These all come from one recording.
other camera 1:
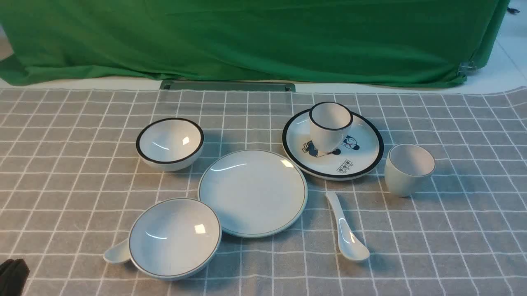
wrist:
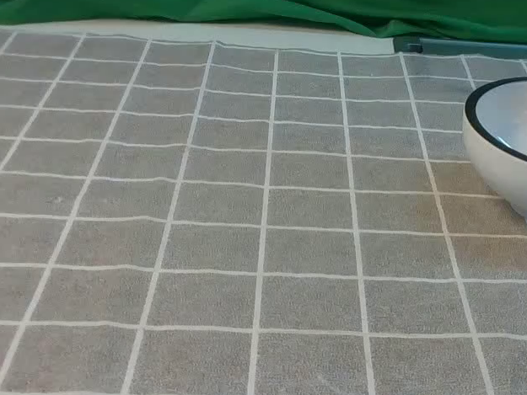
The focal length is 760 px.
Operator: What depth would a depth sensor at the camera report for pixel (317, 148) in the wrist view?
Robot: 45.7 cm.
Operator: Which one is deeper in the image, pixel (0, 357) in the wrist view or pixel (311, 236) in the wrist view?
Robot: Pixel (311, 236) in the wrist view.
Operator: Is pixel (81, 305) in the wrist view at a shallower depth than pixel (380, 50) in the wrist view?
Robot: Yes.
